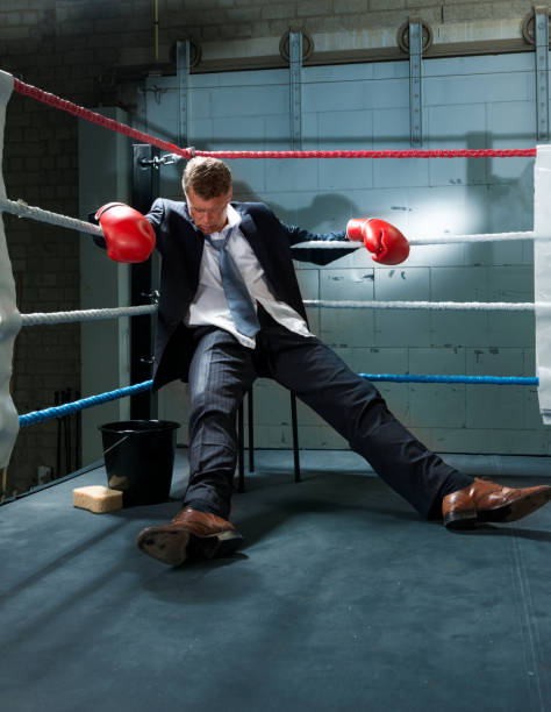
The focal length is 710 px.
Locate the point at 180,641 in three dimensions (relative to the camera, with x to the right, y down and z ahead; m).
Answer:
(-0.17, 0.50, 1.25)

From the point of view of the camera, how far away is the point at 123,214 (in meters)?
1.77

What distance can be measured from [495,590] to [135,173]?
1.81 m

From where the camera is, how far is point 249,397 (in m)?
2.65

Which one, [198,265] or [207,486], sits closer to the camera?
[207,486]

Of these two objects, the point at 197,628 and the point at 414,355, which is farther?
the point at 414,355

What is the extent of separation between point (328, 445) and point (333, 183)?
56.5 inches

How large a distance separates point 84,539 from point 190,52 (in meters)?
3.01

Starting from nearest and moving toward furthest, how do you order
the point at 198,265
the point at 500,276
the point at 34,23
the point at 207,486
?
the point at 207,486 < the point at 198,265 < the point at 500,276 < the point at 34,23

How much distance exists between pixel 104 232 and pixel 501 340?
256cm

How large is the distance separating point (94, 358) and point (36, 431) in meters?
0.80

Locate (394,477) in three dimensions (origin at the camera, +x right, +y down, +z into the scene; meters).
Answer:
(0.33, 0.34, 1.98)

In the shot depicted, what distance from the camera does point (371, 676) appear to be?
1.12 metres

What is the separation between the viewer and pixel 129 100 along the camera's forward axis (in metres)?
4.10

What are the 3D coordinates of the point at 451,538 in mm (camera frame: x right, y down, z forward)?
(460, 475, 1850)

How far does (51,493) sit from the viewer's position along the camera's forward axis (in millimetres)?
2396

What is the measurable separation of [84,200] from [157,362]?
229 cm

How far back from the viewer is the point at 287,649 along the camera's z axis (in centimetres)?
121

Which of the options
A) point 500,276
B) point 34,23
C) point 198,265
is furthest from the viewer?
point 34,23

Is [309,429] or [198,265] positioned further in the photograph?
[309,429]

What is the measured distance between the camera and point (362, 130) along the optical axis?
384 centimetres

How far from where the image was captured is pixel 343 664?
3.79 feet

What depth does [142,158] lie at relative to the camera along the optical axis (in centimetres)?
253
